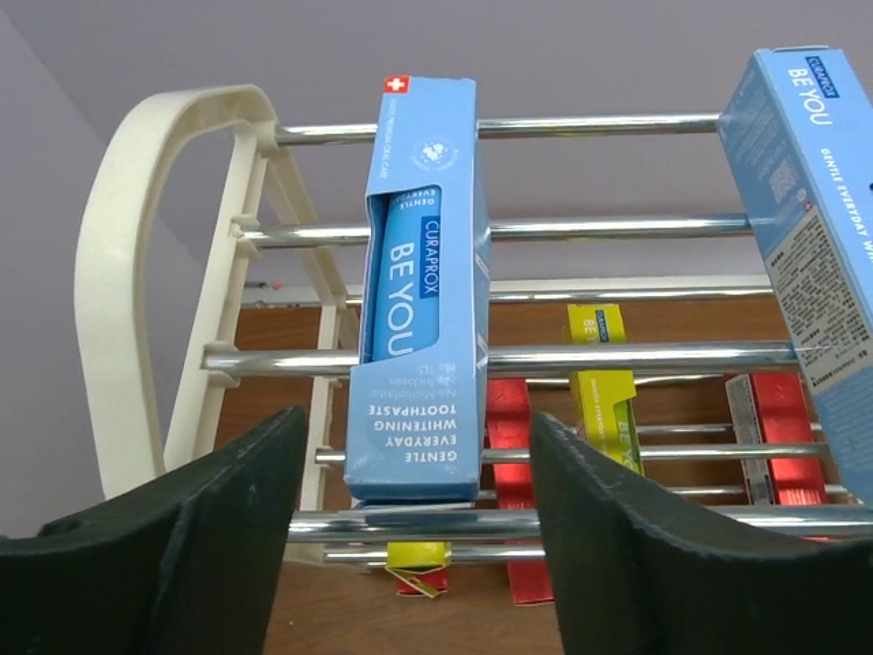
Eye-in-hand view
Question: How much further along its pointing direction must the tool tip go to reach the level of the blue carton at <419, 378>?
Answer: Approximately 1.3 cm

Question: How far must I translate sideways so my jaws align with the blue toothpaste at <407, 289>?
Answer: Left: 0.4 cm

